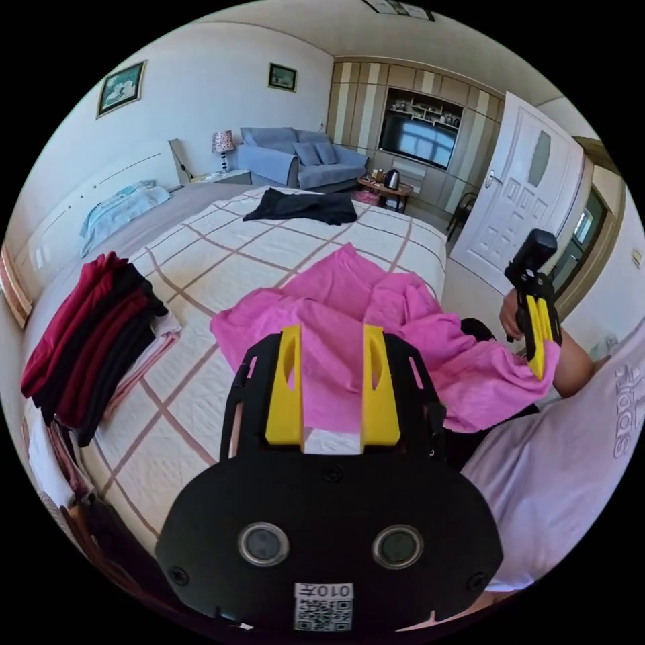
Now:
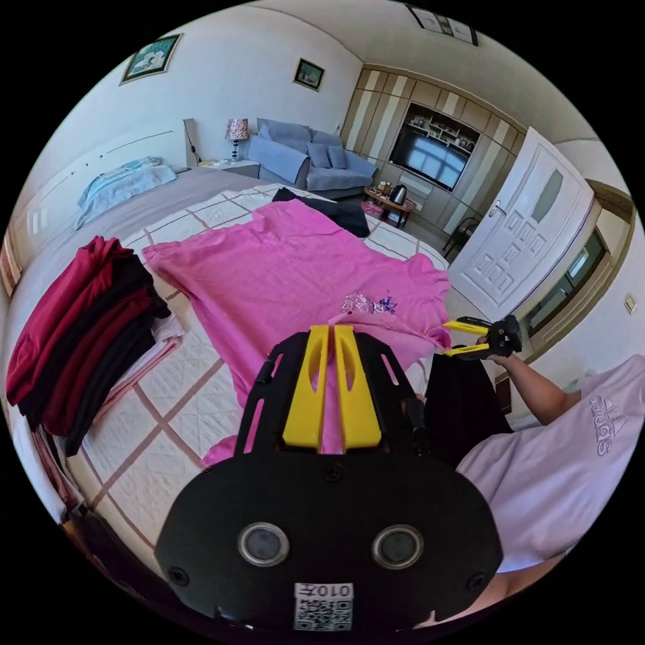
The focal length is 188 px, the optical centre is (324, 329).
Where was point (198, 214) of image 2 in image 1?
[193, 226]
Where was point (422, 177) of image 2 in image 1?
[415, 160]
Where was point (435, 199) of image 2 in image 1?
[431, 179]
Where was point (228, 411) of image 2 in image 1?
[218, 392]
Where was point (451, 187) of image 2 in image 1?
[446, 166]
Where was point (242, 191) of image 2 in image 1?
[233, 198]
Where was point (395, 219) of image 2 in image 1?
[393, 205]
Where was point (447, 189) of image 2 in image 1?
[442, 168]
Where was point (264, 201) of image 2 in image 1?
[253, 204]
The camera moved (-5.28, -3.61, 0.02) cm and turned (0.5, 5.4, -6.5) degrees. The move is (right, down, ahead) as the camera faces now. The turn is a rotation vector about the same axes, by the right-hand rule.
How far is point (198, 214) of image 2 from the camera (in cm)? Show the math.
In image 1: (193, 226)
Lens distortion: too large to triangulate
Estimated depth ≈ 49.5 cm
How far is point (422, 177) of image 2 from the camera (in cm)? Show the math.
In image 1: (415, 160)
Lens distortion: too large to triangulate
Estimated depth ≈ 213.0 cm
